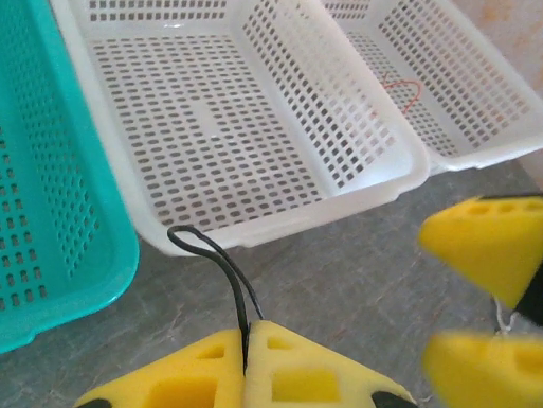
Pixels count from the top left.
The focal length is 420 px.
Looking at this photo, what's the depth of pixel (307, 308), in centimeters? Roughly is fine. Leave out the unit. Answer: 38
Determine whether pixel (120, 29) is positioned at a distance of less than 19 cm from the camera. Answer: no
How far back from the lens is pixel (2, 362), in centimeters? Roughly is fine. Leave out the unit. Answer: 27
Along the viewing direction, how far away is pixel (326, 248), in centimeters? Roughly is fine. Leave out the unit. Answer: 42
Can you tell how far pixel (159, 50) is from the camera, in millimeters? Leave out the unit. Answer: 459
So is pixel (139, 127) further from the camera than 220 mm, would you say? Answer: yes
